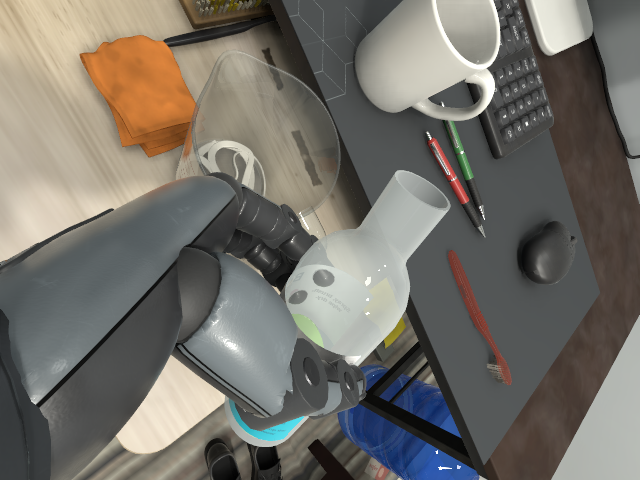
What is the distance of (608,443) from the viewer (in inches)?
39.38

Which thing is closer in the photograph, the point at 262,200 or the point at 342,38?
the point at 262,200

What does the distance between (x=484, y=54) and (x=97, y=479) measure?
1106 millimetres

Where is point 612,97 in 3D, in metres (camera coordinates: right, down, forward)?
(0.550, -0.268, 0.642)

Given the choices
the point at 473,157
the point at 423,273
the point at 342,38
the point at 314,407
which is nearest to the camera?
the point at 314,407

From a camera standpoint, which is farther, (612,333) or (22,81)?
(612,333)

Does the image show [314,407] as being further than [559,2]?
No

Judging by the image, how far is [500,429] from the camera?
0.394m

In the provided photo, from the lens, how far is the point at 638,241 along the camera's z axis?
0.652 m

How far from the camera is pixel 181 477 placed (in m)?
0.896

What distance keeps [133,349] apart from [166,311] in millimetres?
11

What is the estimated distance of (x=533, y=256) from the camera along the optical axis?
0.415 metres

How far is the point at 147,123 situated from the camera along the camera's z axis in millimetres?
338

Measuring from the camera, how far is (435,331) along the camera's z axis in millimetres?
350

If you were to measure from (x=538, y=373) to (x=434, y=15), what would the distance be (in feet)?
1.437

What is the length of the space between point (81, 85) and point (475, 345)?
480 millimetres

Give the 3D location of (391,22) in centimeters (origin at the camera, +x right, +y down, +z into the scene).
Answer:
(5.7, -17.3, 27.1)

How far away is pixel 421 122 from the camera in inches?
14.16

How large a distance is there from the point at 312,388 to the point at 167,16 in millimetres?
416

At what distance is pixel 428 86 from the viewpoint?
11.07 inches

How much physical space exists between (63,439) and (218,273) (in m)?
0.043

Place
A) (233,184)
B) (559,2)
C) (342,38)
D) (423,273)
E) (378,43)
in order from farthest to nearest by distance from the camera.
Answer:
(559,2) → (423,273) → (342,38) → (378,43) → (233,184)

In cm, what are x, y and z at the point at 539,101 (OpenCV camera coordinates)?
(28.3, -17.9, 44.1)
